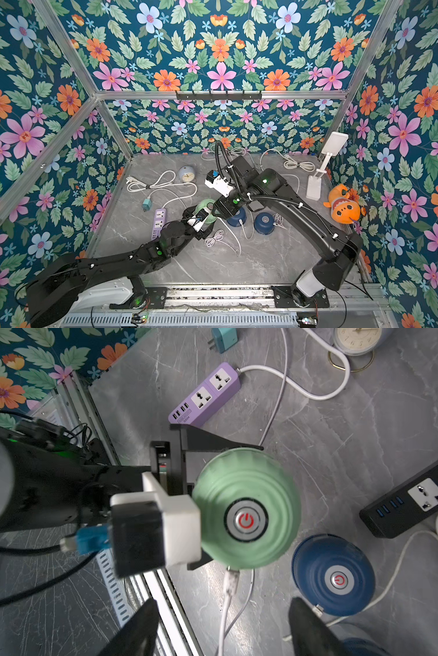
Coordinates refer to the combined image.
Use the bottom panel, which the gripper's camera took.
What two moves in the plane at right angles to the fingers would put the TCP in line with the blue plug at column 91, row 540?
left by 6.8 cm, then up by 2.3 cm
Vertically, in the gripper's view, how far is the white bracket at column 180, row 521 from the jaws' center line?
up by 3.0 cm
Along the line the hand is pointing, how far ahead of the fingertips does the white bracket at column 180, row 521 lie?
around 2.7 cm
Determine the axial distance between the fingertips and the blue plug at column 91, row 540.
around 2.0 cm
